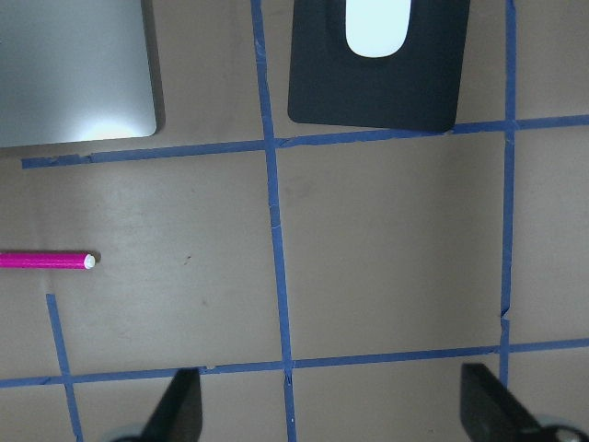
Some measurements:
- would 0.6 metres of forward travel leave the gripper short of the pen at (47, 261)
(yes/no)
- No.
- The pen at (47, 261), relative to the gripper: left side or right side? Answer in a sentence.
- To center on the pen at (47, 261), the arm must translate left.
